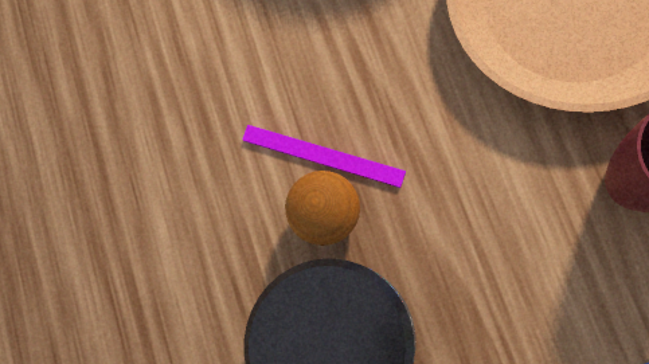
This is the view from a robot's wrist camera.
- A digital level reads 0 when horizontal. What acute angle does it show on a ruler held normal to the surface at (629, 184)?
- 3°
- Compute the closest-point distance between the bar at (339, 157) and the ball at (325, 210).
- 0.4 inches
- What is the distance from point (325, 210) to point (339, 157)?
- 2.0 inches
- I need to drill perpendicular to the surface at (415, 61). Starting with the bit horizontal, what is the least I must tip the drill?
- 90°
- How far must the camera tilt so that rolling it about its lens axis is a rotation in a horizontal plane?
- 17°
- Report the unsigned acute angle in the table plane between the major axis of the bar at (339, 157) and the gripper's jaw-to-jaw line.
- 20°
